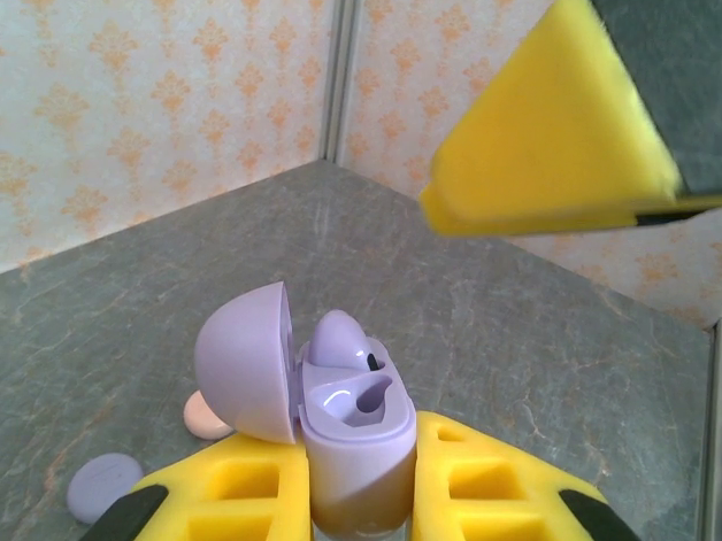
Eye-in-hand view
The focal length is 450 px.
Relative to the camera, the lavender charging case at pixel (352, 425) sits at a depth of 3.1 inches.
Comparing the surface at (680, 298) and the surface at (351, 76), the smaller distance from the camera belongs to the surface at (680, 298).
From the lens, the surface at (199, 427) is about 14.7 inches away.
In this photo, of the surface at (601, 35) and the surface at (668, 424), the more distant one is the surface at (668, 424).
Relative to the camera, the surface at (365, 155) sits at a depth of 35.8 inches.
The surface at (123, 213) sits 24.8 inches from the camera.
